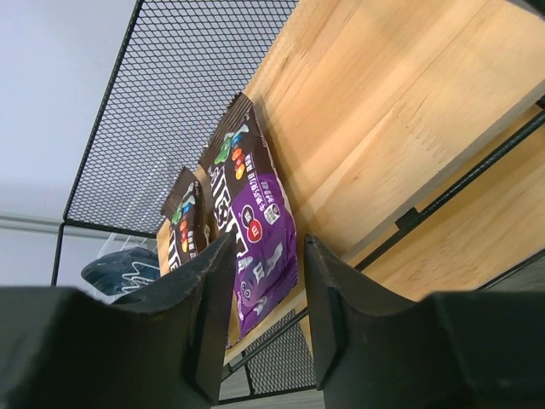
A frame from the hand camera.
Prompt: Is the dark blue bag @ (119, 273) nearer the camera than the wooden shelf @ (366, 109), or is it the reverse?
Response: The wooden shelf

